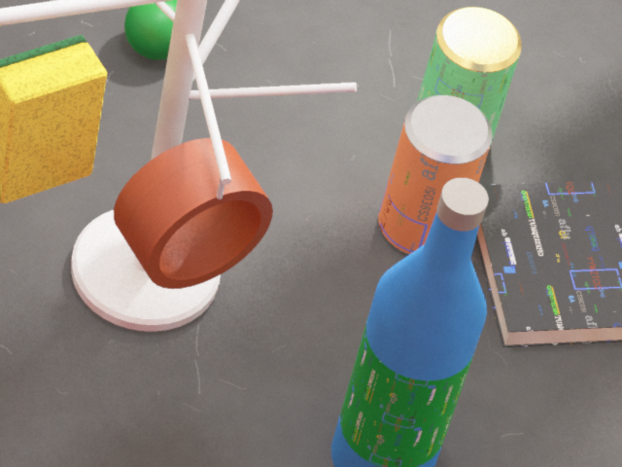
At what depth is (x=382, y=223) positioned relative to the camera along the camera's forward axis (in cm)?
202.1

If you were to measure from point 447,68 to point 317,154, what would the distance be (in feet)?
0.446

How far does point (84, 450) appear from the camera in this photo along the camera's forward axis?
1.867 m

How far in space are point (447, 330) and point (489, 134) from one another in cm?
26.0

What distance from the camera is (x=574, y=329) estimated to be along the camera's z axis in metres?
1.977

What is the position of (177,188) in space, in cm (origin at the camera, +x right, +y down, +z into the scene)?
(-8.6, -2.9, 169.4)

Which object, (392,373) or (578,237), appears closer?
(392,373)

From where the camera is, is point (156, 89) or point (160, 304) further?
point (156, 89)

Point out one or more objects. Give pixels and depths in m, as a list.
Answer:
- ball [150, 30]: 2.065 m

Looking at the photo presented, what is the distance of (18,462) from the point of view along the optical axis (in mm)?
1853

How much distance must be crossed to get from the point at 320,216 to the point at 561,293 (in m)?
0.195

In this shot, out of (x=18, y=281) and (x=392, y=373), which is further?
(x=18, y=281)

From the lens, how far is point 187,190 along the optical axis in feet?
5.550

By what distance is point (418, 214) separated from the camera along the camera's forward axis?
6.492 feet

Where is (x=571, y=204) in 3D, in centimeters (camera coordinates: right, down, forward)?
(20.4, -2.2, 205.1)

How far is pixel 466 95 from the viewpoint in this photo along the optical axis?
201.2 cm

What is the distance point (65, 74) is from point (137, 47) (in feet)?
1.298

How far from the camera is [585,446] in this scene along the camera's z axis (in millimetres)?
1936
